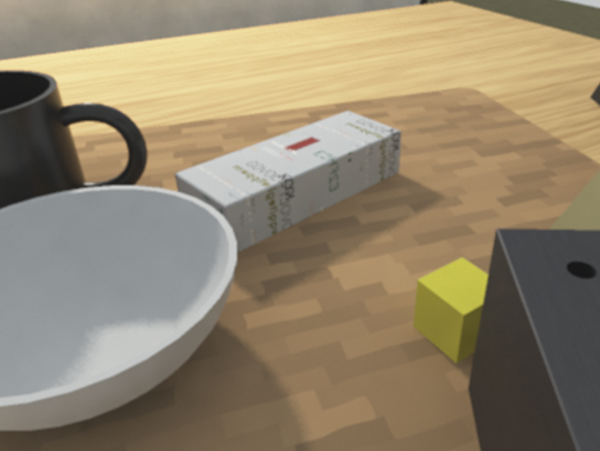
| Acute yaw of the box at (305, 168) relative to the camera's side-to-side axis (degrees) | 40 deg |
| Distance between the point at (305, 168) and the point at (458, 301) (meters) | 0.125 metres |
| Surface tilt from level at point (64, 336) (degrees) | 0 deg |
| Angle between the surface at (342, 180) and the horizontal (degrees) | 90 deg |
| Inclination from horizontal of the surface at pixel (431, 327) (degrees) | 90 deg |
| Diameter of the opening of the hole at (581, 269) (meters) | 0.008 metres |
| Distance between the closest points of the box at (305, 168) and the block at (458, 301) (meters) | 0.099 metres |
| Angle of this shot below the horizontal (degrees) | 33 deg |
